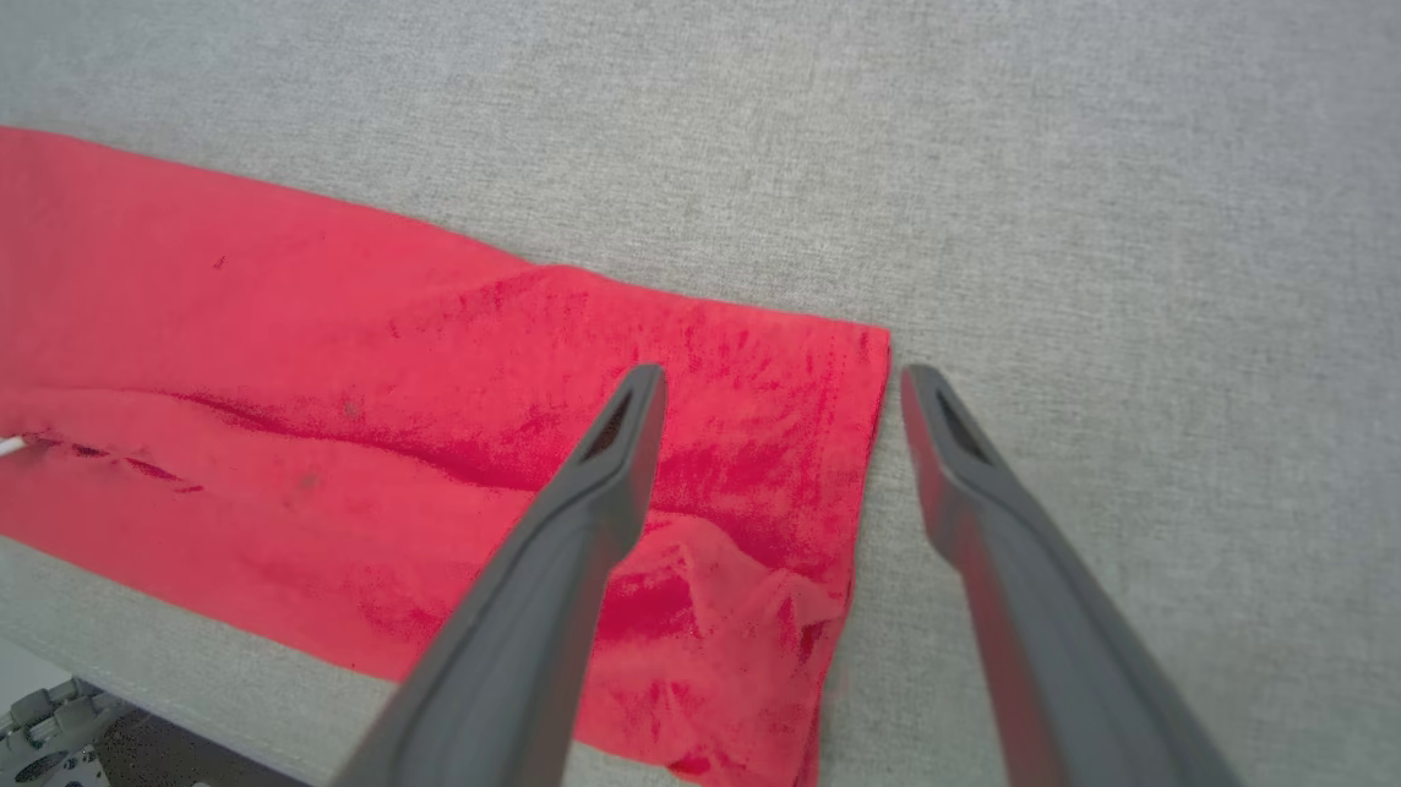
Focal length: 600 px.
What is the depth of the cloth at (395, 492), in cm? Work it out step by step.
Physical size ≈ 13.7 cm
Endpoints: (354, 668), (456, 237)
Apparent size = √((456 − 354)² + (668 − 237)²) = 443 px
Distance = focal length × physical size ÷ apparent size = 600 × 13.7 ÷ 443 = 18.6 cm
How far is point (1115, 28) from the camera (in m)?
0.206
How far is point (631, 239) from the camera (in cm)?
19.8
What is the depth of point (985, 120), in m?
0.198
